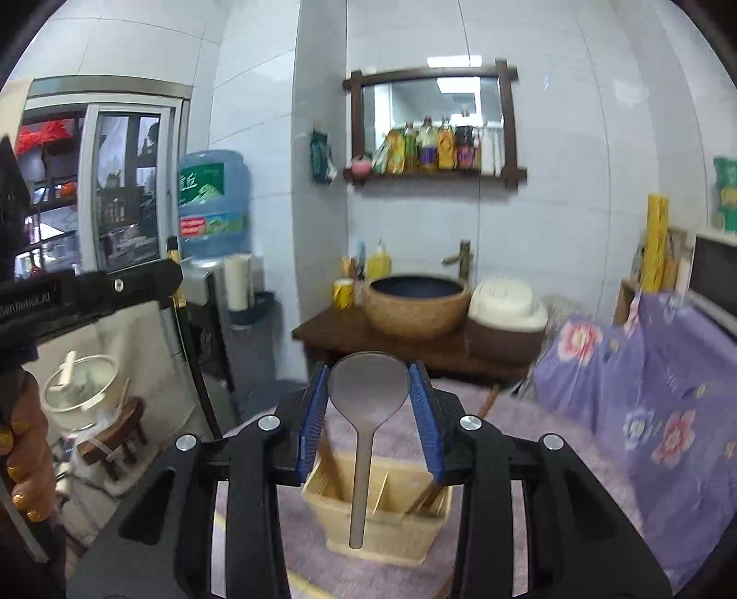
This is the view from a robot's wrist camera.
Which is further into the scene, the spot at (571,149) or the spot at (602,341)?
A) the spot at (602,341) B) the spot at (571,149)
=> B)
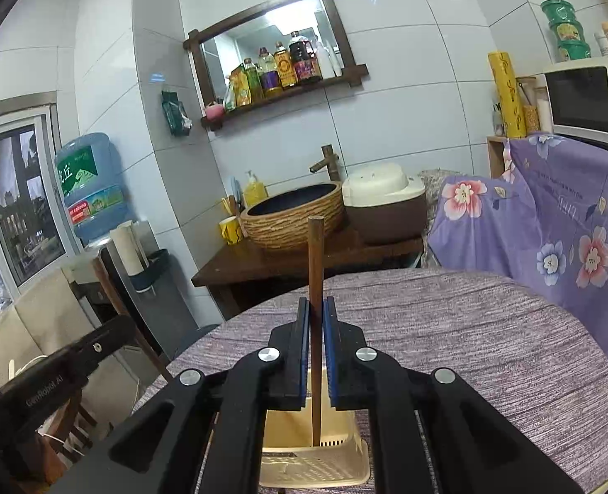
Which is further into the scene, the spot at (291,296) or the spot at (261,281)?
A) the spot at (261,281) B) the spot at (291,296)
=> A)
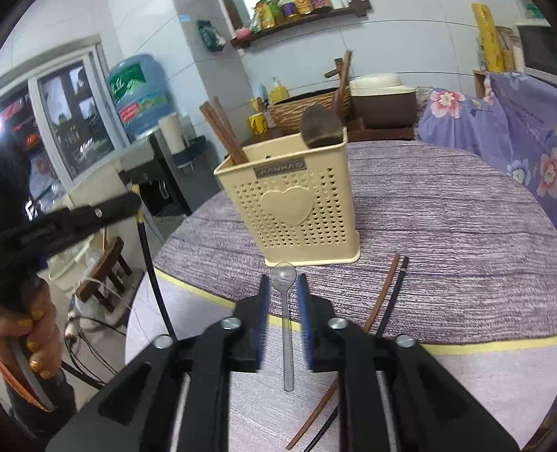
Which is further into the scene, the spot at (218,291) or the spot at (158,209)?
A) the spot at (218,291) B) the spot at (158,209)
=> B)
